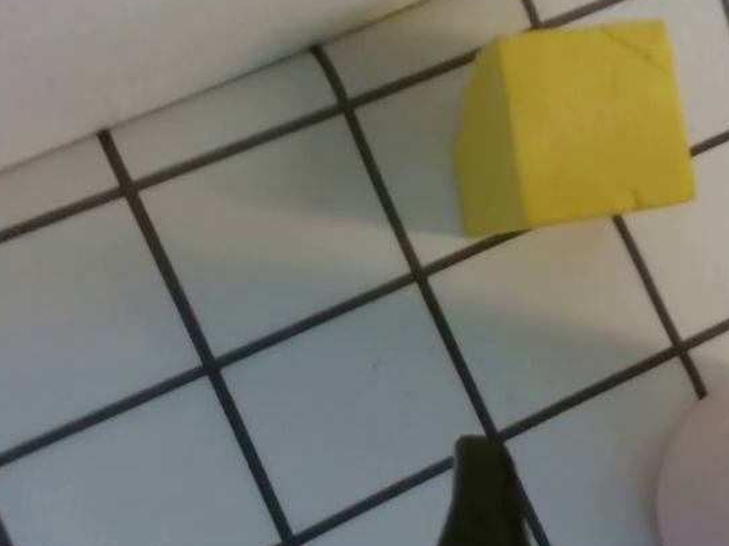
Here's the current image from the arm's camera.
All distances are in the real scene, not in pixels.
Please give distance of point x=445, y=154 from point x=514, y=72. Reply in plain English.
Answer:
It's about 50 millimetres.
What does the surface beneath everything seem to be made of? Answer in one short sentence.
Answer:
It looks like smooth tiles with dark lines between them.
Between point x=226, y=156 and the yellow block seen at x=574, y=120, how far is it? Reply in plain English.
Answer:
91 millimetres or so.
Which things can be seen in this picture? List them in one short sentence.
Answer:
There is a yellow block, a white surface with dark grid lines, a pale rounded object at the right edge, a plain whitish form at the top left and a blurry dark shape at the bottom.
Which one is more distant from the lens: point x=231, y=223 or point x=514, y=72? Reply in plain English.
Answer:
Point x=231, y=223, it's more distant.
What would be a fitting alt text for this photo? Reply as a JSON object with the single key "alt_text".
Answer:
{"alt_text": "A yellow block on a white surface crossed by dark grid lines, with a pale rounded object at the right edge and a blurry dark shape at the bottom."}
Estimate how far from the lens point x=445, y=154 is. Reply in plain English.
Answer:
About 229 millimetres from the camera.
